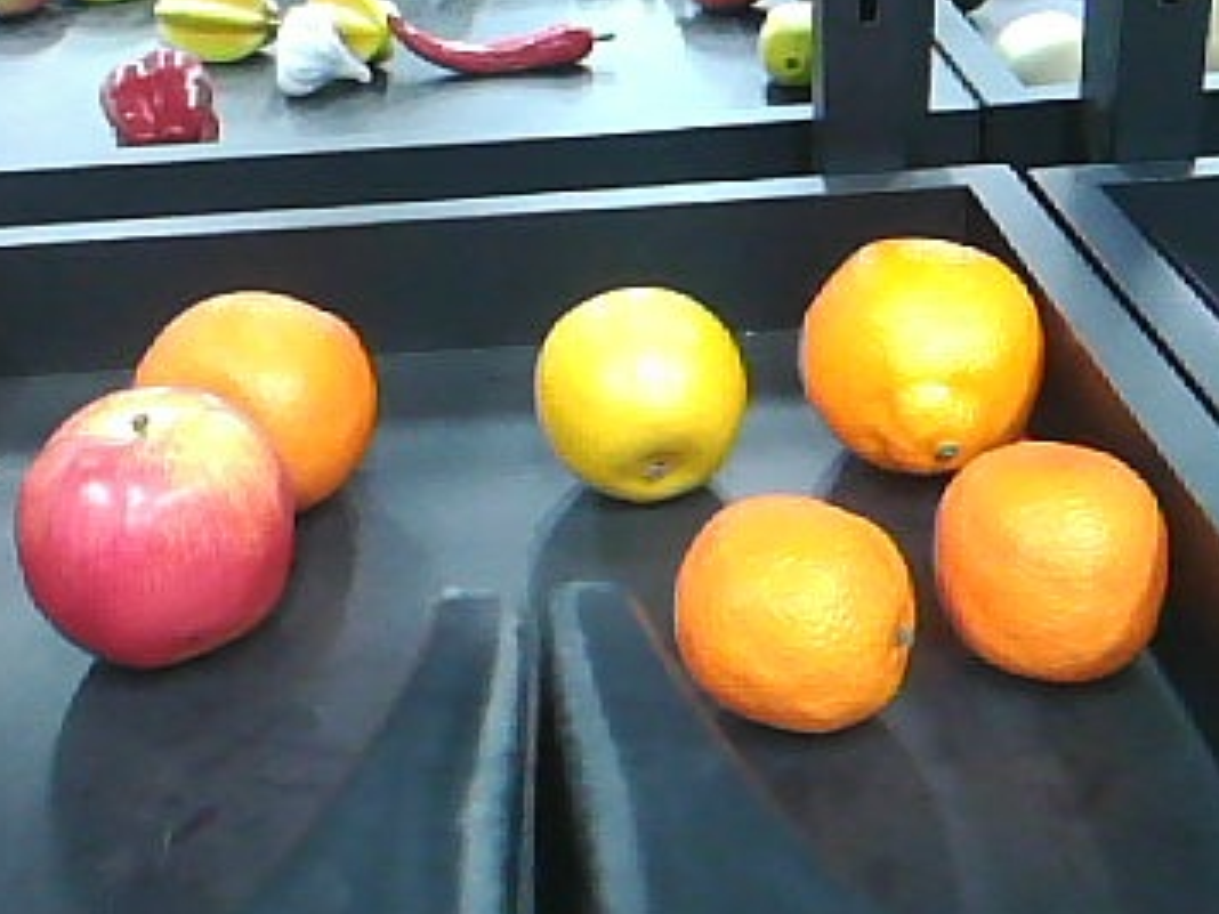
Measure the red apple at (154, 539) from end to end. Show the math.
Real size ≈ 9.6 cm
Opposite edges: (154, 388), (154, 665)
Apparent size = 665 - 388 = 277 px
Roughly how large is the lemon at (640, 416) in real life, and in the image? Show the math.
Real size ≈ 8.2 cm
Opposite edges: (640, 289), (640, 501)
Apparent size = 501 - 289 = 212 px
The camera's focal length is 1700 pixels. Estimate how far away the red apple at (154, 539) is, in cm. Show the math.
Distance from the camera = focal length × real size / apparent size = 1700 × 9.6 / 277 = 58.9 cm
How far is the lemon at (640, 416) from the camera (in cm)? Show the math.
Distance from the camera = focal length × real size / apparent size = 1700 × 8.2 / 212 = 65.8 cm
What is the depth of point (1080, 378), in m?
0.63
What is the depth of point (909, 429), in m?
0.64
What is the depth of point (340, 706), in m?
0.57
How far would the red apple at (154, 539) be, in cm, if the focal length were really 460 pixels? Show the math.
Distance from the camera = focal length × real size / apparent size = 460 × 9.6 / 277 = 15.9 cm
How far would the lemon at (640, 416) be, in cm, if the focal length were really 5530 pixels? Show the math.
Distance from the camera = focal length × real size / apparent size = 5530 × 8.2 / 212 = 213.9 cm
